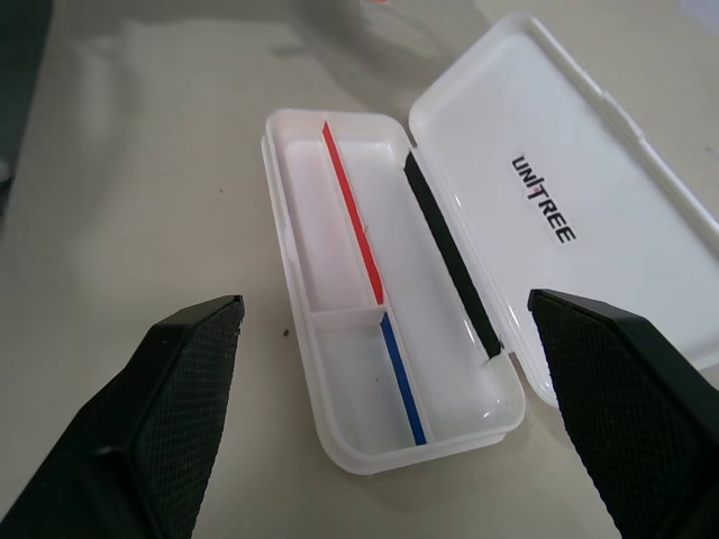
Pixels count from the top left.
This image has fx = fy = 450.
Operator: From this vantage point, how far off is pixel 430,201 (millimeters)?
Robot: Approximately 260mm.
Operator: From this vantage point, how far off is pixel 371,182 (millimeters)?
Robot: Approximately 276mm.
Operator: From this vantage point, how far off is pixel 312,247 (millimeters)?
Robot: Approximately 235mm.
